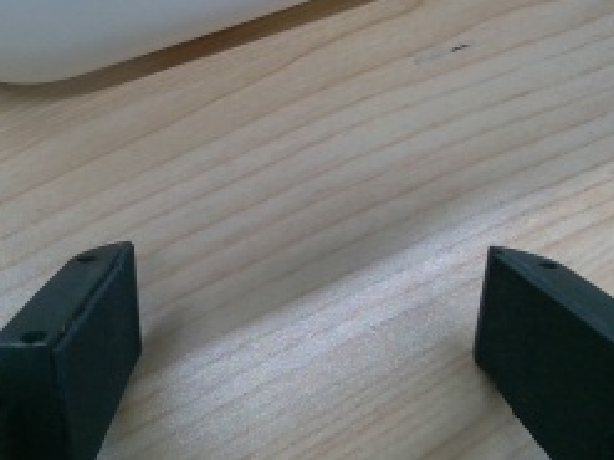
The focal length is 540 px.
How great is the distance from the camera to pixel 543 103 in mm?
149

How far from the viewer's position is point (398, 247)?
0.122 m

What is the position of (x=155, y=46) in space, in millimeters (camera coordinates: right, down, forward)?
(-38, -46, 135)

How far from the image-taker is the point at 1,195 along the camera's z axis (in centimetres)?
12.0

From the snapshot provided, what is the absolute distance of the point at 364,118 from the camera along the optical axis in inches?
5.55

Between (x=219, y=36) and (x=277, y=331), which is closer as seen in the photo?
(x=277, y=331)

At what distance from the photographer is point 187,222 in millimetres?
121

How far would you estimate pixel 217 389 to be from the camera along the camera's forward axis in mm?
102

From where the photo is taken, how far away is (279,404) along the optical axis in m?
0.102

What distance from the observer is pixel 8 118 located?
0.131m

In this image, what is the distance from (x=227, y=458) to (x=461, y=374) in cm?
4.8

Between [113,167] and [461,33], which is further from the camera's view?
[461,33]

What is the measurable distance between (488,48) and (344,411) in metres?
0.111

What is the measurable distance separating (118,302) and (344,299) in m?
0.050

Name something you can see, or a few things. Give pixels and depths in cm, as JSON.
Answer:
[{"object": "tub", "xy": [103, 16], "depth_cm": 12.1}]

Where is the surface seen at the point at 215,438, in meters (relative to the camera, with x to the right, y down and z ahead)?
(-0.017, 0.039, 0.098)

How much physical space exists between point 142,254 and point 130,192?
0.056 feet

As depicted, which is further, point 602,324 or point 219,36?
point 219,36
